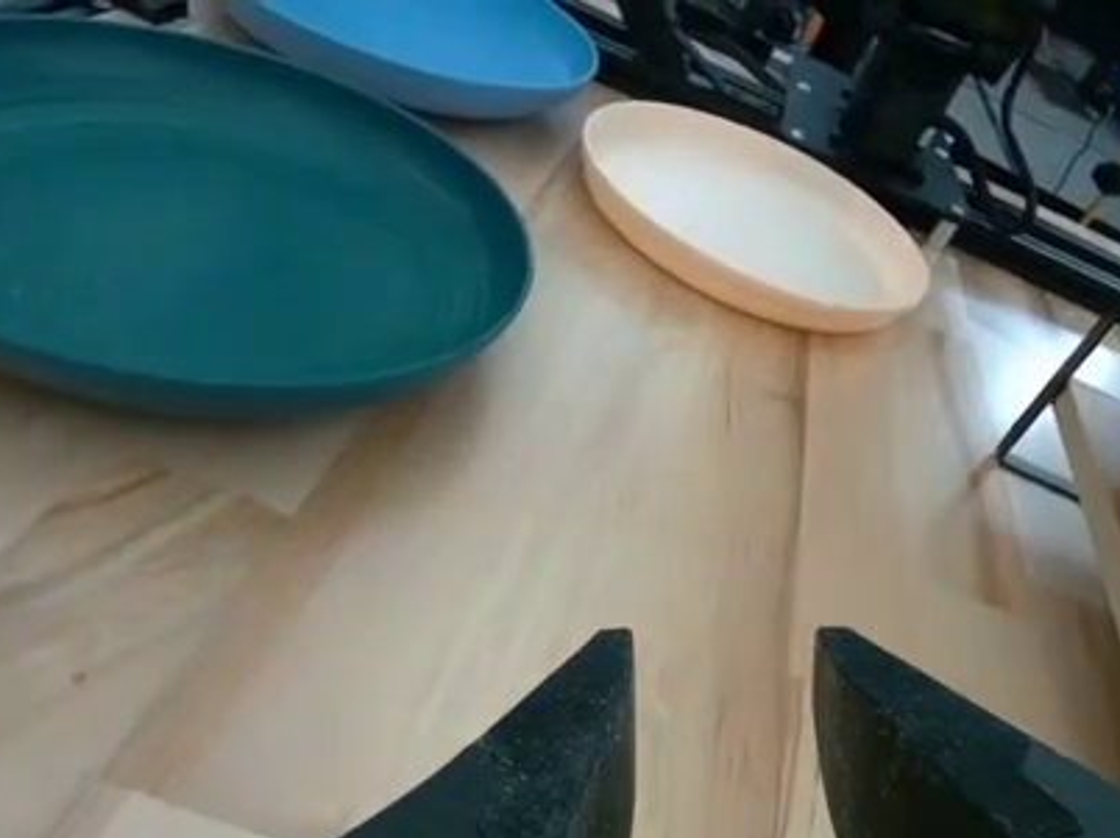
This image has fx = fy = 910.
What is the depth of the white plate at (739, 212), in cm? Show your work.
Actual span: about 17.7 cm
Edges: (587, 140), (916, 304)
Span in pixels = sqrt((916 - 587)^2 + (304 - 140)^2) = 368 px
Distance = focal length * actual span / span in pixels = 910 * 17.7 / 368 = 43.8 cm
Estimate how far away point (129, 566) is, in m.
0.201
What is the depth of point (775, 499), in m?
0.308
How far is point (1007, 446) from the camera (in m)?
0.379
